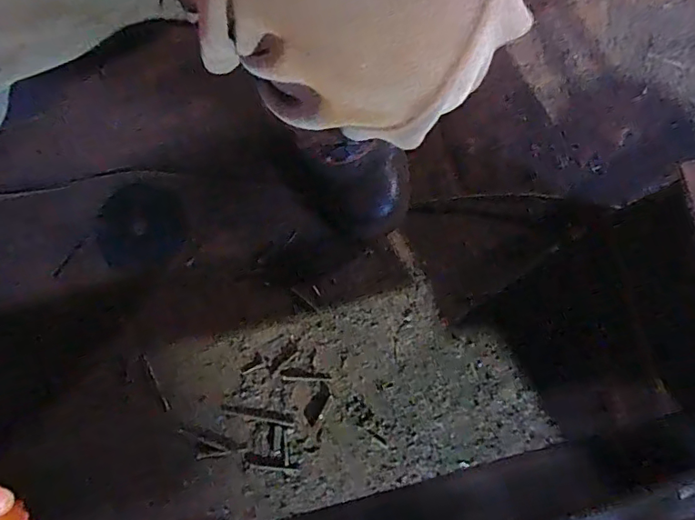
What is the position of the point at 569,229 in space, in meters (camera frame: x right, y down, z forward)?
(0.253, -0.035, 0.579)

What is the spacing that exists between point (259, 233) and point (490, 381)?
30.8 cm

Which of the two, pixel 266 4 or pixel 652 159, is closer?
pixel 266 4

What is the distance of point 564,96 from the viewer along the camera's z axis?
62.1 cm

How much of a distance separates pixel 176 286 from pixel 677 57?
2.181ft

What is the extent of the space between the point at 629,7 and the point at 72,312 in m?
0.760

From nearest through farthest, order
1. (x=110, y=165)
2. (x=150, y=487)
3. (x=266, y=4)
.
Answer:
(x=266, y=4), (x=150, y=487), (x=110, y=165)

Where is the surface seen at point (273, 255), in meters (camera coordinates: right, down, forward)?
(-0.084, -0.005, 0.581)

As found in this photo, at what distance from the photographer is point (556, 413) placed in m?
0.552

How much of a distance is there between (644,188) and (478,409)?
324 mm

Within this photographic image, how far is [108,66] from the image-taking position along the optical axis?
60.3 centimetres

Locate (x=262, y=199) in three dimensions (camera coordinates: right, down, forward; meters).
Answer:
(-0.099, -0.070, 0.591)

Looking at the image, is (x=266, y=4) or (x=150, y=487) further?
(x=150, y=487)

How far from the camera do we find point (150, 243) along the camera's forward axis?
1.914 feet

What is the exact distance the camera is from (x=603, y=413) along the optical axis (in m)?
0.536

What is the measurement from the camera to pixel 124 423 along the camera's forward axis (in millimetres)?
541

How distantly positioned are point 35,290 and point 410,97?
0.526 metres

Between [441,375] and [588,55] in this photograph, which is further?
[588,55]

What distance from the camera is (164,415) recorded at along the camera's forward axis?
540 mm

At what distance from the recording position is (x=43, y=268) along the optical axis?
0.569m

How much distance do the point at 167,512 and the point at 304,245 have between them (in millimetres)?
310

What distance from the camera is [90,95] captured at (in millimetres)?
598

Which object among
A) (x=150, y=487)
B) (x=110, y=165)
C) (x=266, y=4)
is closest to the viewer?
(x=266, y=4)
